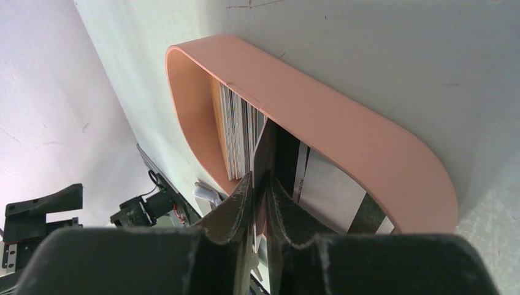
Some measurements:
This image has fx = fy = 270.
what is distance of the thin card near (264, 144) to the camera
Use a full sentence.
The camera is separated from the thin card near (264, 144) by 5in.

